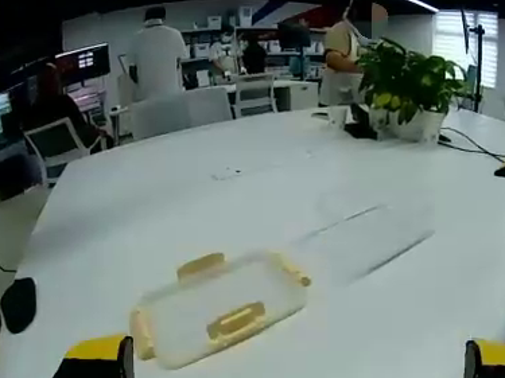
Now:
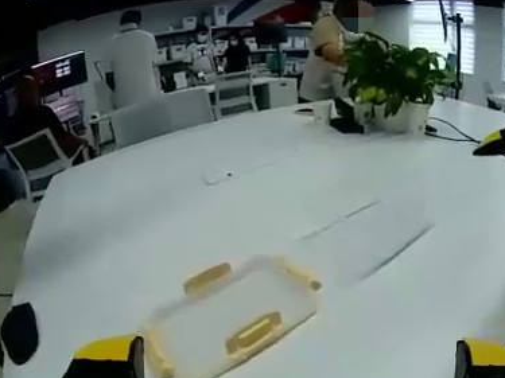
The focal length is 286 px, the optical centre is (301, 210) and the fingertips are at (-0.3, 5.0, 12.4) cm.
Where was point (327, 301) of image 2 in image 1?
[316, 298]
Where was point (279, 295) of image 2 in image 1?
[268, 288]
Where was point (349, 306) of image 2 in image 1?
[341, 303]
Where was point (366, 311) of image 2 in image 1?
[355, 310]
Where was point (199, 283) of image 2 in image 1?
[192, 270]
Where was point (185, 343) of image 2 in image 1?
[170, 326]
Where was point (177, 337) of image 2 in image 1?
[164, 320]
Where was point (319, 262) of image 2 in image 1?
[312, 260]
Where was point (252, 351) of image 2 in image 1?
[235, 339]
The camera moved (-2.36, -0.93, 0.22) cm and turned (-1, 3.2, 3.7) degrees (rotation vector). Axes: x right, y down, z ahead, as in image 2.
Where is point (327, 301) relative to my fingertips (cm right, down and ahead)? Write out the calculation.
In image 1: (316, 298)
Lens distortion: small
Without the rotation = (316, 298) rotated by (1, -3.2, -3.7) degrees = (305, 292)
Disparity in x = 305 − 327 = -22 px
Pixels from centre = 305 − 301 = 4 px
Depth = (focal length × move right − pixels from centre × move ahead) ÷ disparity = (286 × (-2.36) − 4 × 0.22) ÷ (-22) = (-674.96 − 0.88) ÷ (-22) = -675.84 ÷ (-22) = 30.7 cm
Right of the camera ≈ 3.0 cm
Down from the camera ≈ 10.2 cm
Offset = (right, down, depth) − fingertips = (3.0, 10.2, 30.7) − (-0.3, 5.0, 12.4) = (3.3, 5.2, 18.3) cm
Is that point where the fingertips would close? no
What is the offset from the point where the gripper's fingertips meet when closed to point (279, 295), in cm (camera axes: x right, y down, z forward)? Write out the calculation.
In image 1: (268, 288)
Lens distortion: small
Without the rotation = (268, 288) rotated by (1, -3.2, -3.7) degrees = (257, 286)
Disparity in x = 257 − 279 = -22 px
Pixels from centre = 257 − 301 = -44 px
Depth = (focal length × move right − pixels from centre × move ahead) ÷ disparity = (286 × (-2.36) − (-44) × 0.22) ÷ (-22) = (-674.96 − (-9.68)) ÷ (-22) = -665.28 ÷ (-22) = 30.2 cm
Right of the camera ≈ -2.4 cm
Down from the camera ≈ 9.3 cm
Offset = (right, down, depth) − fingertips = (-2.4, 9.3, 30.2) − (-0.3, 5.0, 12.4) = (-2.1, 4.3, 17.8) cm
Is that point where the fingertips would close? no
